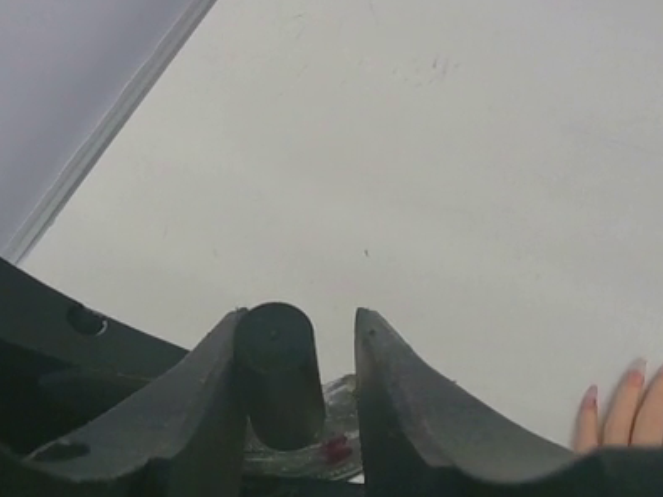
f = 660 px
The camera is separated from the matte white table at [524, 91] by 58 centimetres.
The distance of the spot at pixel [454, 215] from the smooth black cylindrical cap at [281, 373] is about 44 centimetres.
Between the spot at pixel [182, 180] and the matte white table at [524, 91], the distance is 32 centimetres.
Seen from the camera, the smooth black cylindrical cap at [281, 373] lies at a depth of 12 centimetres.
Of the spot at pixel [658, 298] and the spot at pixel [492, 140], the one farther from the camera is the spot at pixel [492, 140].
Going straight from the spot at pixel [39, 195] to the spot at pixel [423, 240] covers 40 centimetres.
